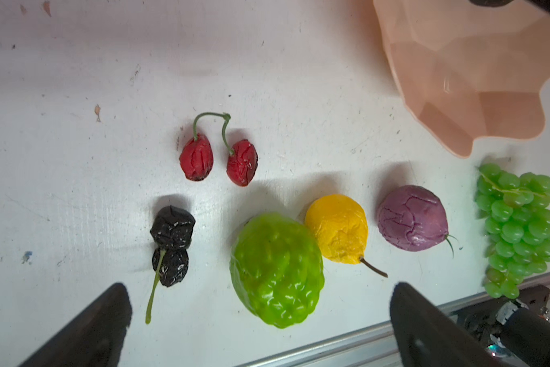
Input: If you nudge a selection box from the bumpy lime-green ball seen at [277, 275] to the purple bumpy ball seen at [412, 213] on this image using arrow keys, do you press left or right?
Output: Right.
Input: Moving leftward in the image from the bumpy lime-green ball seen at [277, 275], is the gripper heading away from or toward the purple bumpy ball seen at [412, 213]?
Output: Away from.
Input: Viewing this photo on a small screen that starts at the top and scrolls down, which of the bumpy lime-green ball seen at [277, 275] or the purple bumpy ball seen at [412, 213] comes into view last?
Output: The bumpy lime-green ball.
